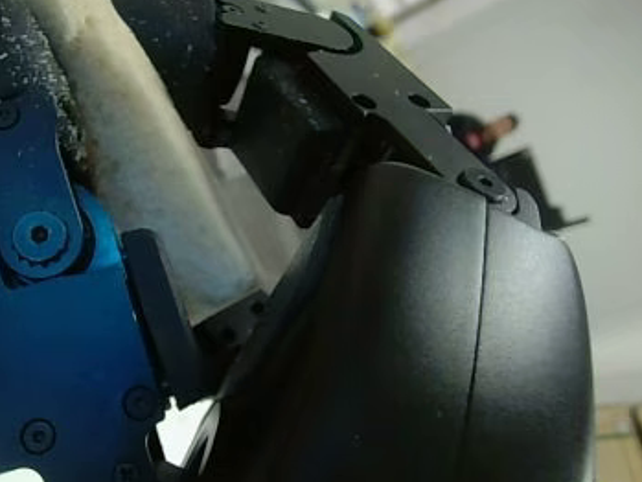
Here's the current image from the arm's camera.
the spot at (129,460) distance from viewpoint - 0.064 m
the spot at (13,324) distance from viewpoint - 0.064 m
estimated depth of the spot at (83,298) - 0.067 m
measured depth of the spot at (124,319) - 0.068 m
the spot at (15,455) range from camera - 0.061 m
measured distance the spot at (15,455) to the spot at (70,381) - 0.011 m
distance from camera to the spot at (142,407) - 0.067 m
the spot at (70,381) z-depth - 0.065 m
